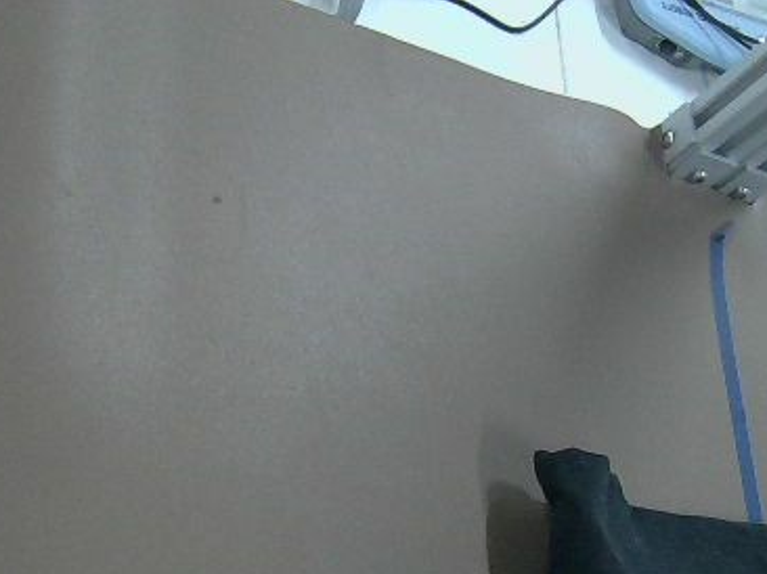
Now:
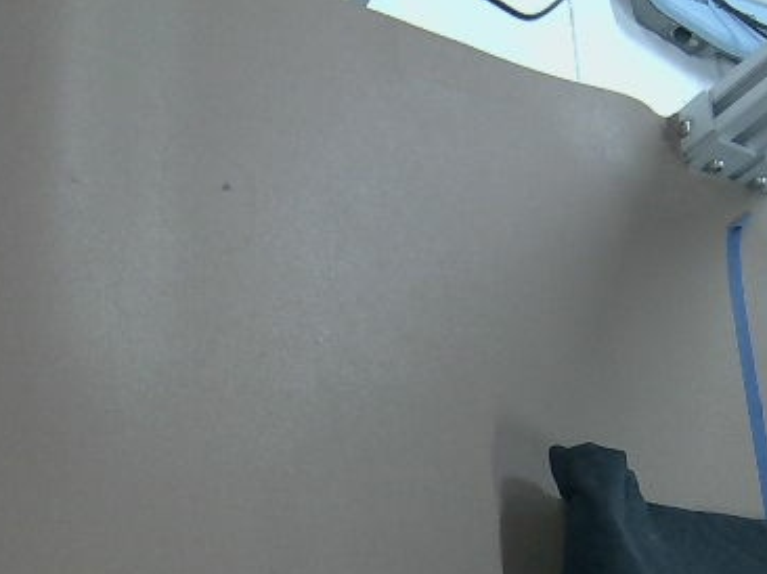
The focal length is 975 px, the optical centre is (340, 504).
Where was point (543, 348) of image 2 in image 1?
[529, 356]
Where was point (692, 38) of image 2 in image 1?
[678, 50]
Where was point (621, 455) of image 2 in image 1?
[604, 460]
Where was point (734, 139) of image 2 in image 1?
[715, 150]
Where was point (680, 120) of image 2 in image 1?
[662, 131]
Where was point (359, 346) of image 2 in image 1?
[347, 354]
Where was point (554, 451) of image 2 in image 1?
[538, 456]
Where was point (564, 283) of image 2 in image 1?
[549, 292]
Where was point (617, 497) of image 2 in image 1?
[600, 501]
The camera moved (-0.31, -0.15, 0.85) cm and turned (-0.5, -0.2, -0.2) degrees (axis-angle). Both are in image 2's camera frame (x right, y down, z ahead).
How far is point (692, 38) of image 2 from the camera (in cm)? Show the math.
In image 1: (678, 50)
Lens distortion: small
With the camera's turn undone = (678, 50) rotated by (0.5, 0.2, 0.2) degrees = (685, 40)
Parallax in x = 685 - 692 = -7 px, too small to triangulate
Estimated depth: about 71.6 cm
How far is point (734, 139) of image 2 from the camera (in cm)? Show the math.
In image 1: (715, 150)
Lens distortion: small
With the camera's turn undone = (715, 150) rotated by (0.5, 0.2, 0.2) degrees = (721, 141)
Parallax in x = 721 - 734 = -13 px
Pixels from centre = 721 - 340 = 381 px
Depth = (focal length * move right - pixels from centre * move ahead) / parallax = (975 * (-0.31) - 381 * 0.85) / (-13) = (-302.25 - 323.85) / (-13) = -626.1 / (-13) = 48.2 cm
